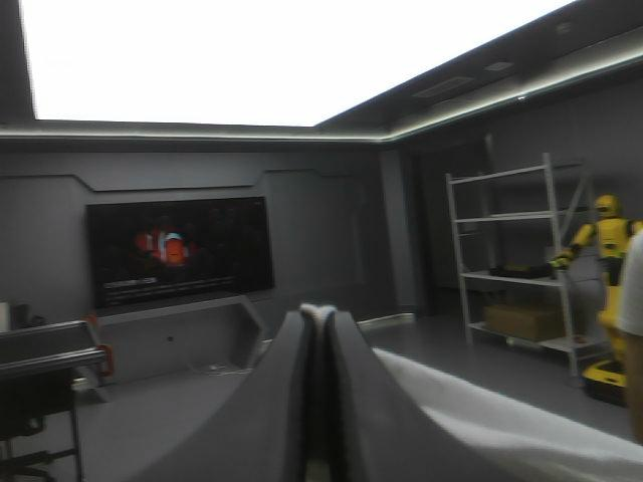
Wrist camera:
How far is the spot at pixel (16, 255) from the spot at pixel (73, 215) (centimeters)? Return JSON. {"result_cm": 43.9}
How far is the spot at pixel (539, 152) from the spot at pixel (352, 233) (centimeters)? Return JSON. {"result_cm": 167.4}
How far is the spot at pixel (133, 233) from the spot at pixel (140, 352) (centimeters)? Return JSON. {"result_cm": 85.5}
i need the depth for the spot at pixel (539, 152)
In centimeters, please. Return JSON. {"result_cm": 390.8}
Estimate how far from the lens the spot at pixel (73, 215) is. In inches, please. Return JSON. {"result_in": 139.7}
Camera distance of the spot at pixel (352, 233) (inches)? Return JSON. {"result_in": 177.9}
